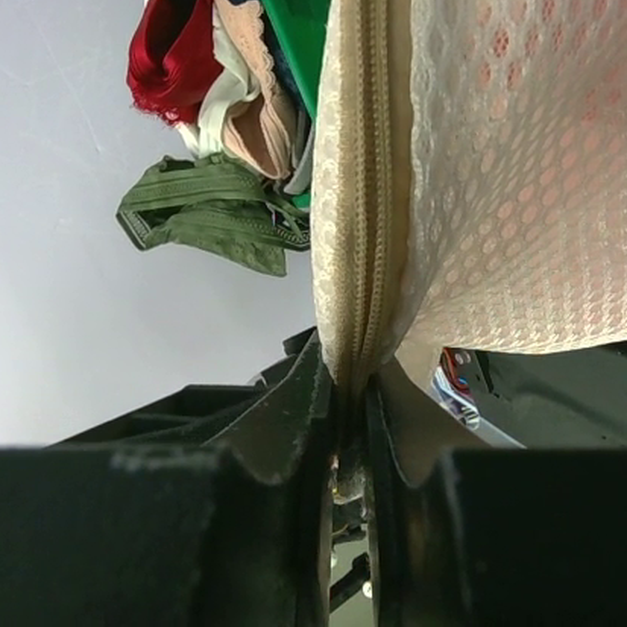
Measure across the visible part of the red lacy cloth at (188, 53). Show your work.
Physical span: about 7.3 cm
Endpoints: (135, 32), (222, 68)
Apparent span = sqrt((222 - 135)^2 + (68 - 32)^2) = 94 px
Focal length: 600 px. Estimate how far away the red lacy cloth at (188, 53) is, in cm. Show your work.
Depth = focal length * physical span / apparent span = 600 * 7.3 / 94 = 46.6 cm
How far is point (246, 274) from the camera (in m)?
0.79
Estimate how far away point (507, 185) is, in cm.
12.3
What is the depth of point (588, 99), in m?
0.12
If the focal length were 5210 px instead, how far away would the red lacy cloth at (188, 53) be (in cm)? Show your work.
Depth = focal length * physical span / apparent span = 5210 * 7.3 / 94 = 404.6 cm
